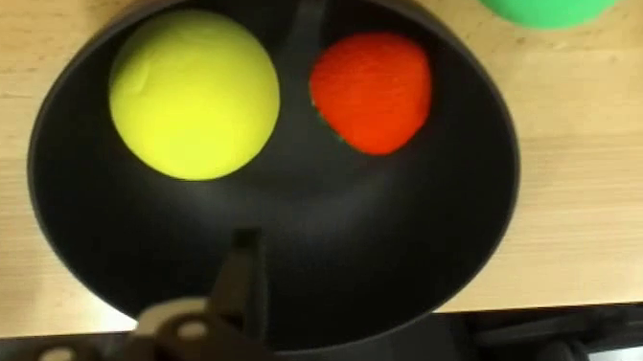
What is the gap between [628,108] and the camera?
0.306m

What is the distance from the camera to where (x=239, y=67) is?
0.237 m

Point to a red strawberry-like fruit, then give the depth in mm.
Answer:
(370,91), 254 mm

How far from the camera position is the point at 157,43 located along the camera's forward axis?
0.773 feet

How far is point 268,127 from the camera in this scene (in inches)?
10.02

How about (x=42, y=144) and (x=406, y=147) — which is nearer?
(x=42, y=144)

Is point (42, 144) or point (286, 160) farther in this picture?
point (286, 160)

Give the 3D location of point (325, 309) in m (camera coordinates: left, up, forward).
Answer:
(-0.002, -0.057, 0.307)

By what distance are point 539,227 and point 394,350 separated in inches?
38.51

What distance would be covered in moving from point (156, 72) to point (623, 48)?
0.609ft

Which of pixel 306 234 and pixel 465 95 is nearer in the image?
pixel 465 95

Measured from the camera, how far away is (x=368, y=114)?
258mm

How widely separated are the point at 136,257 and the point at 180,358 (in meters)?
0.201

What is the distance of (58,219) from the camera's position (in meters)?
0.263

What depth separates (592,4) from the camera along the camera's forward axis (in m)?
0.219

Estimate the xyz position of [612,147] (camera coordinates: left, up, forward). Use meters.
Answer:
(-0.134, 0.015, 0.319)

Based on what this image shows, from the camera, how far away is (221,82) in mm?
235

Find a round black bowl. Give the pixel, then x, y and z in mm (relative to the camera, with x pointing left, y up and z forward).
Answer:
[364,254], at (-20, -33, 315)

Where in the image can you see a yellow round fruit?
(195,96)

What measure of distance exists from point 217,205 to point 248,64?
100 millimetres
